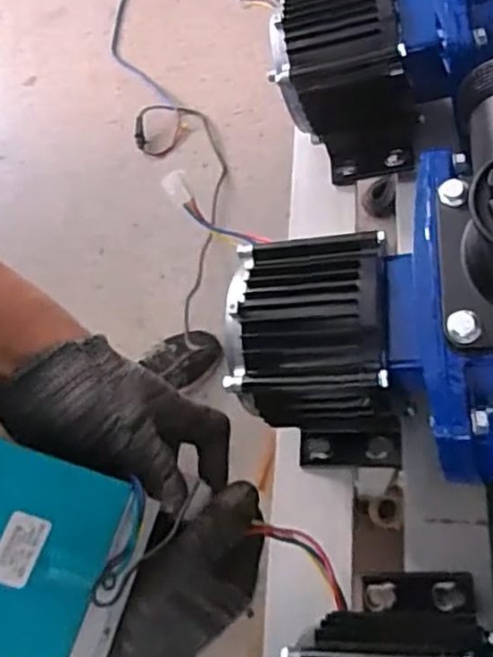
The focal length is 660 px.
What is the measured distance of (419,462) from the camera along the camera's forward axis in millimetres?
525

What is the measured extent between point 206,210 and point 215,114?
0.869 feet

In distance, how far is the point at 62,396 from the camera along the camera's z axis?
393mm

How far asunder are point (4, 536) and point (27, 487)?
0.02 metres

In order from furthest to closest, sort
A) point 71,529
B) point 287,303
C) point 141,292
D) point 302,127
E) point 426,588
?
point 141,292 → point 302,127 → point 426,588 → point 287,303 → point 71,529

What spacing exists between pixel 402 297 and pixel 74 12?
1.59 metres

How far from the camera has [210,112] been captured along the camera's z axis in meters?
1.53

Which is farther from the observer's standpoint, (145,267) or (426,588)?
(145,267)

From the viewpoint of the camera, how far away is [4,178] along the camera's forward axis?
1.51 meters

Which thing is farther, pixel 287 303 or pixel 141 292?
pixel 141 292

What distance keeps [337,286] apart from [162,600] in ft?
0.68

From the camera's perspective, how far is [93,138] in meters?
1.52

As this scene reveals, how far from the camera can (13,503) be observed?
0.36 m

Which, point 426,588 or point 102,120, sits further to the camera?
point 102,120

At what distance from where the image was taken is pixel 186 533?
426 mm

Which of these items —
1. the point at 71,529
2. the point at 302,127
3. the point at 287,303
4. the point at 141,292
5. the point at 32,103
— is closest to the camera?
the point at 71,529

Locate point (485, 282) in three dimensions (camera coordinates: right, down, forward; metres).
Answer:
(0.125, -0.024, 0.336)

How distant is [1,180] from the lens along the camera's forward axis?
1509 mm

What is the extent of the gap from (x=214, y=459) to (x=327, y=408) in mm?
80

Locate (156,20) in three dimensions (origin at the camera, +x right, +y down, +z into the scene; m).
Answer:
(-0.232, -0.778, 1.597)

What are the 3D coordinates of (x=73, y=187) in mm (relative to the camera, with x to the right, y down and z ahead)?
(-385, -320, 1499)

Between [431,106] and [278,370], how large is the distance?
0.29 meters

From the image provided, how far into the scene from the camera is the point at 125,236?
1.43 m
